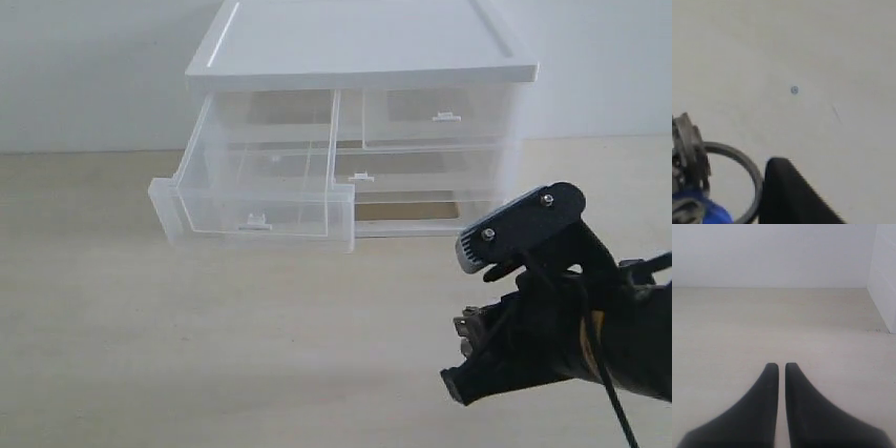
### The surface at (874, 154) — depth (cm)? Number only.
27

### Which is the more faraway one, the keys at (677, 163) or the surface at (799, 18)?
surface at (799, 18)

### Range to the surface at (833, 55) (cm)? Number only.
28

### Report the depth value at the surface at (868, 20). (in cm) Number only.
30

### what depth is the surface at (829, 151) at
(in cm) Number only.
26

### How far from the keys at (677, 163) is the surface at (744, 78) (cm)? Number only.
15

